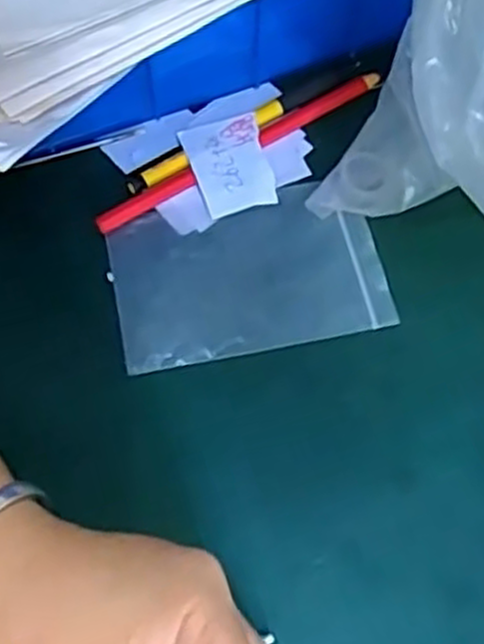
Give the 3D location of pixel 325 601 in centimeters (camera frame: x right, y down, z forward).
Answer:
(3.3, 10.9, 32.5)

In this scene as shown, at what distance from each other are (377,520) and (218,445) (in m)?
0.07

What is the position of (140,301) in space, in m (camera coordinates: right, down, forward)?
(-0.047, -0.010, 0.365)

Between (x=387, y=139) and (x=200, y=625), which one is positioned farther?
(x=387, y=139)

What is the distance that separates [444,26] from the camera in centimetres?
27.4

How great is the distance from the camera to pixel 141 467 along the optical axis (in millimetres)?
345

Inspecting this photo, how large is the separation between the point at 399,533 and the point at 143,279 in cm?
15.7

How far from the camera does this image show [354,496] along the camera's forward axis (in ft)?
1.11

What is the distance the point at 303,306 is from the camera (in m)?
0.37

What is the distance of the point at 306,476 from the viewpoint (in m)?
0.34

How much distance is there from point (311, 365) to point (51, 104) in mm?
160

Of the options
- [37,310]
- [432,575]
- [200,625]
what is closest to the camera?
[200,625]

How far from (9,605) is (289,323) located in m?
0.18

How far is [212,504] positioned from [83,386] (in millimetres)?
77

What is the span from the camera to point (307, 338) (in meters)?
0.36

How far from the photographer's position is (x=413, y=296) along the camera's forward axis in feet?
1.22

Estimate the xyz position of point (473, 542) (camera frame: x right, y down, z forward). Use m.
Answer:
(0.094, 0.089, 0.334)

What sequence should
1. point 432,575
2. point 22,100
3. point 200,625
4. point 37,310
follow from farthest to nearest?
point 37,310
point 432,575
point 22,100
point 200,625

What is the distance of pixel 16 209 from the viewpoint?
385 millimetres

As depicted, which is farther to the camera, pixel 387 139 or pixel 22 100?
pixel 387 139

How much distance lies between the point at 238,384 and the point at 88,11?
169 mm

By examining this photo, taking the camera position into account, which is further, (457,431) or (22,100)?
(457,431)

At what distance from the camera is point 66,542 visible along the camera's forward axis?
244mm
